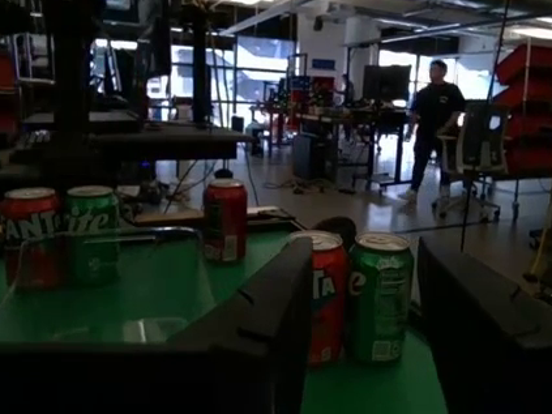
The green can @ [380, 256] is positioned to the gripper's right.
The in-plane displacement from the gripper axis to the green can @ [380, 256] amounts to 0.05 metres to the right and 0.15 metres down.
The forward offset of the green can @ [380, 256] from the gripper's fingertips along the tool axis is 0.25 metres.
